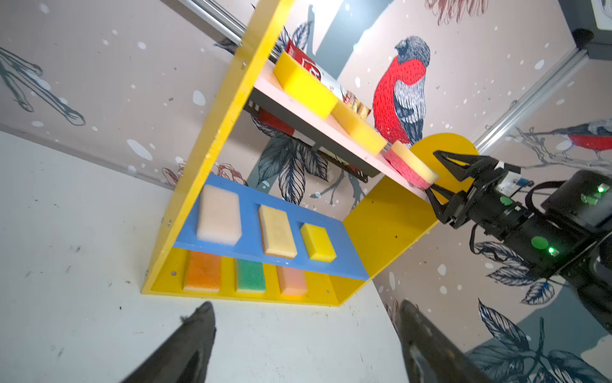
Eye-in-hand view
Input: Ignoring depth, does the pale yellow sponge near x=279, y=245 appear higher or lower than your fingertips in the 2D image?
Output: Higher.
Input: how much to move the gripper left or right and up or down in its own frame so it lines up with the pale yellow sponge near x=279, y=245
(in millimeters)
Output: 47 mm to the left, 209 mm down.
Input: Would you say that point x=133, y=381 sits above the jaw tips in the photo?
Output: No.
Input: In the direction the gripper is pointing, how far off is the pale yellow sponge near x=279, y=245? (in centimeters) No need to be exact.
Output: Approximately 28 cm.
